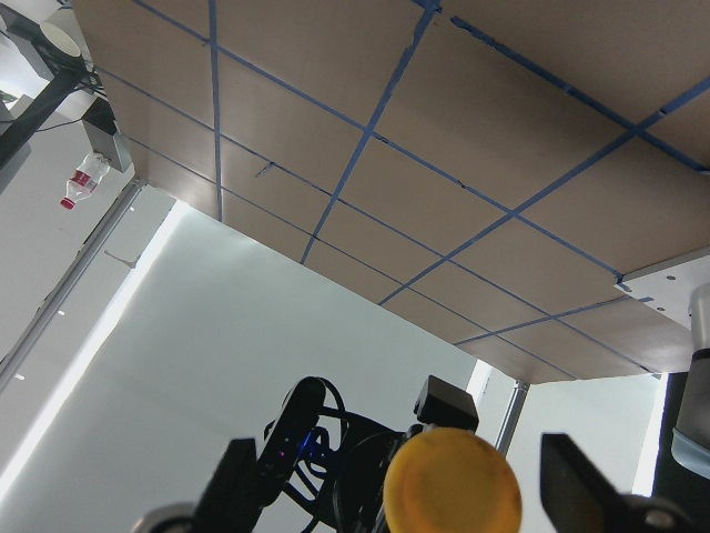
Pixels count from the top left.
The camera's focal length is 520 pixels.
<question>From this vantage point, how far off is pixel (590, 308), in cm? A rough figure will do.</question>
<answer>It's 90 cm away.</answer>
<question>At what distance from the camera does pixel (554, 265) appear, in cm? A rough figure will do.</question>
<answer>About 82 cm from the camera.</answer>
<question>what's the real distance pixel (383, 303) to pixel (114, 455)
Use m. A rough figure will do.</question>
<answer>approx 1.57 m</answer>
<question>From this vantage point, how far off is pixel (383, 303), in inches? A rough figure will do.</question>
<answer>Estimated at 54 in.</answer>
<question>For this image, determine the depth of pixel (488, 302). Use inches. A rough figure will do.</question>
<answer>Looks like 42 in.</answer>
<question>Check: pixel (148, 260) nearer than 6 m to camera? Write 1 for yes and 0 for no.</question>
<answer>1</answer>
